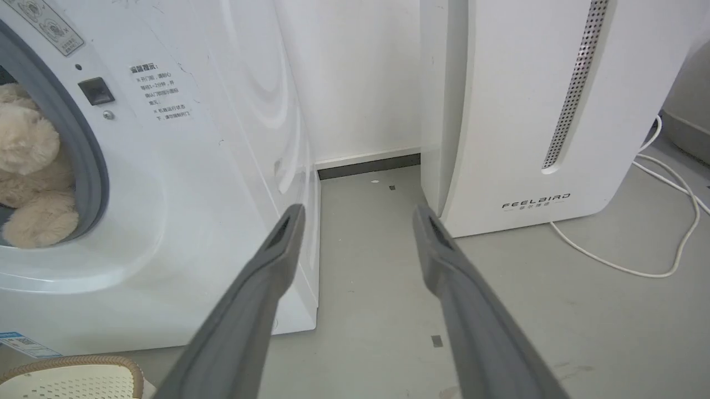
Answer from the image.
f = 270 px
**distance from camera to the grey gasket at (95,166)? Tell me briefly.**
About 0.284m from the camera.

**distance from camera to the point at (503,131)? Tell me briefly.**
About 0.448m from the camera.

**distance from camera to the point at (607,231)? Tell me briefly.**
About 0.591m from the camera.

